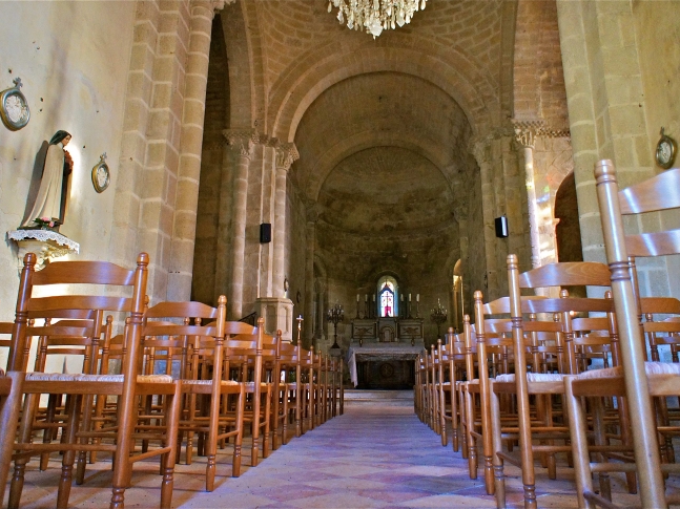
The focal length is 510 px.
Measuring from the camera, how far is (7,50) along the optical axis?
4487 millimetres

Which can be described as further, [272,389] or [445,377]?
[445,377]

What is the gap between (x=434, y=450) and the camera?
4277 millimetres

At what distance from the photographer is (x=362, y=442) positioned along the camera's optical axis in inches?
190

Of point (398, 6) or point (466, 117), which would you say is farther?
point (466, 117)

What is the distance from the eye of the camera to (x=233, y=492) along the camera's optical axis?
2.69 metres

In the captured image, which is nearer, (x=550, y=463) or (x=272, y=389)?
(x=550, y=463)

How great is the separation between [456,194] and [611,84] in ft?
34.6

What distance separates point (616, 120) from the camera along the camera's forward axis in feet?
18.2

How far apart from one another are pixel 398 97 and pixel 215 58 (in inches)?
220

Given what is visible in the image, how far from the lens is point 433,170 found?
62.7 ft

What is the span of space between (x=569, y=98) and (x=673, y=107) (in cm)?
118

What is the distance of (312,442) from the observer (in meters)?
4.86

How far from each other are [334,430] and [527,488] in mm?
4124

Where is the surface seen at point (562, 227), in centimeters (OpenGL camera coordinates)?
(667, 82, -1528)

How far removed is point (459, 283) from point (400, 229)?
10.5 feet

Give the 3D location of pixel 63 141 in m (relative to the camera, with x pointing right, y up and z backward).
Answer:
(-2.65, 1.09, -4.97)

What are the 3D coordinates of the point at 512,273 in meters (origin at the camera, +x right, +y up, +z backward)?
(0.77, -0.08, -2.27)

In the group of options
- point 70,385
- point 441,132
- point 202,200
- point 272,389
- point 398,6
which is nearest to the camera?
point 70,385

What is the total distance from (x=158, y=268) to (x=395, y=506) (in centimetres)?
470

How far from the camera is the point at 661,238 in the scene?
5.71 feet

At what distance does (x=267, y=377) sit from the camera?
7.18 meters

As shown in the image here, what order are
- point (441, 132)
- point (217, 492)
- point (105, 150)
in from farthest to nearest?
point (441, 132) > point (105, 150) > point (217, 492)
